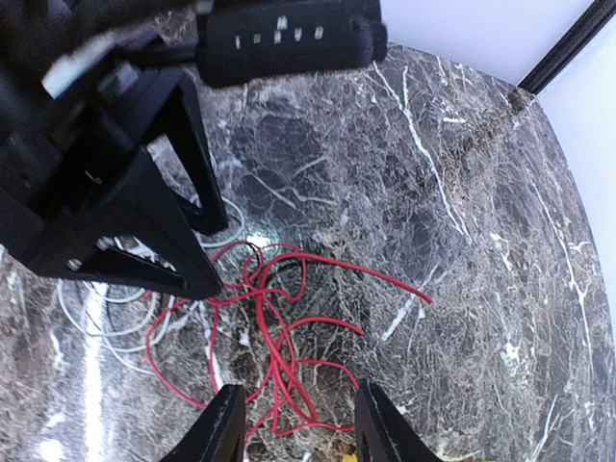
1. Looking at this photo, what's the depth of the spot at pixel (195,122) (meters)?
~0.133 m
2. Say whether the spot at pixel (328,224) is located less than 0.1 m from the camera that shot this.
No
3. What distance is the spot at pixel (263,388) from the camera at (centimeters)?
~20.3 cm
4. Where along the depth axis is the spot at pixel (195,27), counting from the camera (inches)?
~12.5 in
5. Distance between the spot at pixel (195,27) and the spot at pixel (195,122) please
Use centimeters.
~27.4 cm
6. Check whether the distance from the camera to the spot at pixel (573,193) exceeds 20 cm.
Yes
